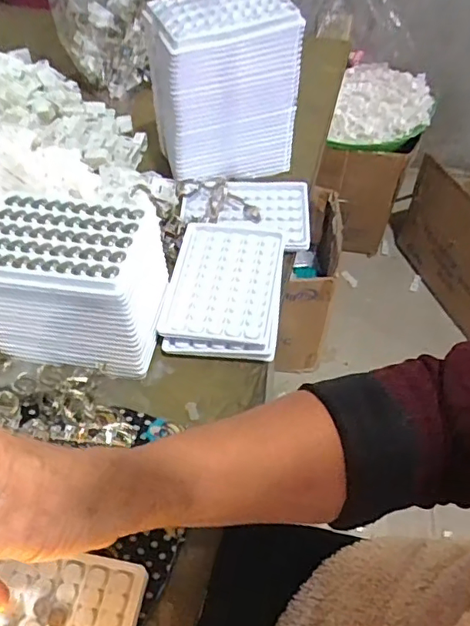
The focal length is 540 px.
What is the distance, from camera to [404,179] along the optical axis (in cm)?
138.7

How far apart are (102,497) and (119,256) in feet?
0.66

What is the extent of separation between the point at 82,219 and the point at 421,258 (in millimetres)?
1143

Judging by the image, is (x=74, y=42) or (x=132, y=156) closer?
(x=132, y=156)

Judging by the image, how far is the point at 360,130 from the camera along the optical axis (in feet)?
4.33

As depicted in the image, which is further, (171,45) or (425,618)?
(171,45)

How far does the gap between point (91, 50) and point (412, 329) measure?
958 mm

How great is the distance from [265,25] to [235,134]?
0.329 ft

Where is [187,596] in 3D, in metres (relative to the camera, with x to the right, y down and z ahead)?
(-0.031, 0.186, 0.344)

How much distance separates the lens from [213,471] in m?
0.28

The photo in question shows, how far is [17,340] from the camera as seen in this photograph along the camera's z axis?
1.460 ft

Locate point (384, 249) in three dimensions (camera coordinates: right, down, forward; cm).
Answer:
(40.6, -17.1, 151.4)

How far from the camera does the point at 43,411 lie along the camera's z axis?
42.1cm

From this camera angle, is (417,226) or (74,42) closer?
(74,42)

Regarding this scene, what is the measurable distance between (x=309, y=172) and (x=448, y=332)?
0.66 m

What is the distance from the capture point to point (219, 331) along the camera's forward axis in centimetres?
45.5

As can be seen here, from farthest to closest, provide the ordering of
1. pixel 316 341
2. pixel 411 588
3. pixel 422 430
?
1. pixel 316 341
2. pixel 411 588
3. pixel 422 430

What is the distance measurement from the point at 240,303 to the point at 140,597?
0.24 meters

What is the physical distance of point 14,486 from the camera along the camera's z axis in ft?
0.76

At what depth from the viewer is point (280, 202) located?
0.58 meters

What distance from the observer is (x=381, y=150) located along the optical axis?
1.30 meters

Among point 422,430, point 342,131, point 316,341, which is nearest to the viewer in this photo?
point 422,430

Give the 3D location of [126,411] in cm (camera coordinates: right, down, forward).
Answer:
(-8.6, 7.9, 42.5)
